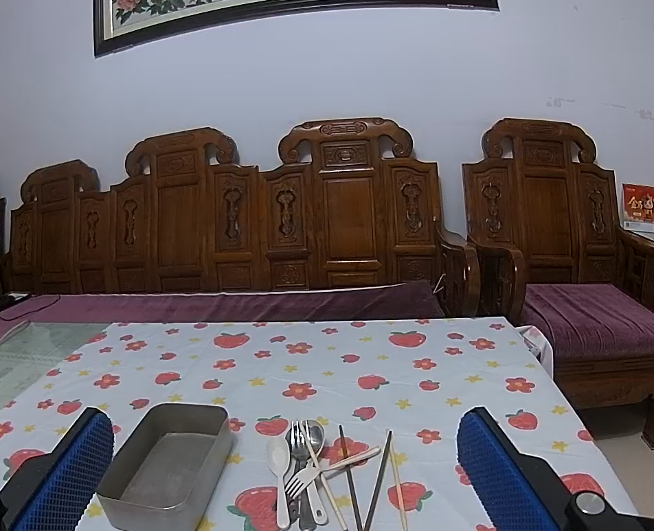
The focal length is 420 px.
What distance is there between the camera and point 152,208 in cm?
171.6

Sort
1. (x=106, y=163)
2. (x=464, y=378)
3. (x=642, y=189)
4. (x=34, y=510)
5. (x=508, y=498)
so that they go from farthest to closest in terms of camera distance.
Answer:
(x=106, y=163) > (x=642, y=189) > (x=464, y=378) > (x=508, y=498) > (x=34, y=510)

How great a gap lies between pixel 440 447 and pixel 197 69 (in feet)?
5.597

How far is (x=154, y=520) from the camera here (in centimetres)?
36.5

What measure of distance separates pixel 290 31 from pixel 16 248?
173.5 centimetres

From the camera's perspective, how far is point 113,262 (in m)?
1.734

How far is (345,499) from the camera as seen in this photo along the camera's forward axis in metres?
0.446

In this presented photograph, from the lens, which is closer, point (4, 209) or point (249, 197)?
point (249, 197)

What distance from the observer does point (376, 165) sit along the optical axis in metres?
1.616

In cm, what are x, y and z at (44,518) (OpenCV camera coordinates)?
(-5.9, 5.3, 6.3)

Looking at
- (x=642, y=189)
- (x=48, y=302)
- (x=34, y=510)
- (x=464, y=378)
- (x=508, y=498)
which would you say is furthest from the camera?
(x=48, y=302)

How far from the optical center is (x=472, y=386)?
0.677m

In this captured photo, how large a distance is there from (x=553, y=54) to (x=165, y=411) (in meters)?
1.876

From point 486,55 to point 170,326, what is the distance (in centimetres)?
154.5

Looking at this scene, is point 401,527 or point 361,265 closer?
point 401,527

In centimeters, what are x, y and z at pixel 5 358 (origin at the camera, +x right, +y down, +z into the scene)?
(-81.5, 22.7, 82.9)

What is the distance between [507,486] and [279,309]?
53.27 inches

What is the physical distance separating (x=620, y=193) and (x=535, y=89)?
0.568 metres

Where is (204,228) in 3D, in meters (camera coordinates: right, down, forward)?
(-0.501, -0.157, 1.689)

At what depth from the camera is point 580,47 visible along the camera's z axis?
56.10 inches

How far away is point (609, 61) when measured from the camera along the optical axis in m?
1.415

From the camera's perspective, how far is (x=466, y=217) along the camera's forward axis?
1610 millimetres

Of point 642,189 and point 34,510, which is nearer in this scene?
point 34,510
